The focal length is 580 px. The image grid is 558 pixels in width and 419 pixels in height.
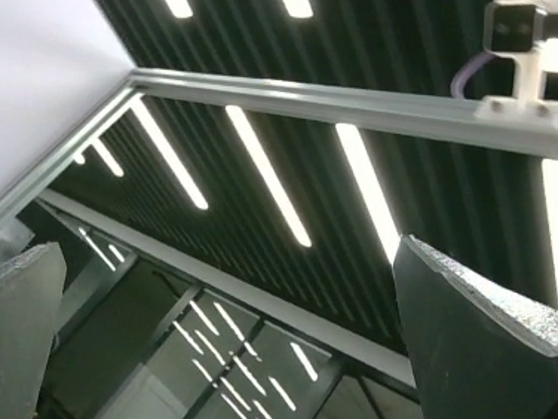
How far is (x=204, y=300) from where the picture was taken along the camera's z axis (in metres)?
4.871

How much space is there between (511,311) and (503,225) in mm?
2715

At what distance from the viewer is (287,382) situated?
4402mm

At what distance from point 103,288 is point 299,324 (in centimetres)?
174.1

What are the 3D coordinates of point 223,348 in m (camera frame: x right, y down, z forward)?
(-0.448, 1.097, 4.641)

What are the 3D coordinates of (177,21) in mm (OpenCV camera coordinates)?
(-534, -986, 2978)

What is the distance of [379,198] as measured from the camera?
2.964 meters

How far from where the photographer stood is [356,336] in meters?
4.340

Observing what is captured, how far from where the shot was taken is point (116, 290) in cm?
499.0

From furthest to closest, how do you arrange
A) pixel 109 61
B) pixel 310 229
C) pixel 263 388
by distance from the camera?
pixel 263 388 > pixel 310 229 > pixel 109 61

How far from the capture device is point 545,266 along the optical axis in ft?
8.854

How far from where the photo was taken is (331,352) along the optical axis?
435.2 centimetres

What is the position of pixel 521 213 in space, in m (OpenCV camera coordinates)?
(1.021, 0.013, 2.544)

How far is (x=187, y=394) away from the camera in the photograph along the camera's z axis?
448.7 centimetres

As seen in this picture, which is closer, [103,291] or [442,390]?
[442,390]

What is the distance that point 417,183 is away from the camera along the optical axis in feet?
9.232

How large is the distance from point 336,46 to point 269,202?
1.500m

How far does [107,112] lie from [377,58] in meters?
1.710

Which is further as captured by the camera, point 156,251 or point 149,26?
point 156,251

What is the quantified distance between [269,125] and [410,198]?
0.844 metres

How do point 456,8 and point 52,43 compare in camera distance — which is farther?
point 456,8

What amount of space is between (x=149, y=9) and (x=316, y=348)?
270.6cm

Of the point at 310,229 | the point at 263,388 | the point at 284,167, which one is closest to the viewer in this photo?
the point at 284,167
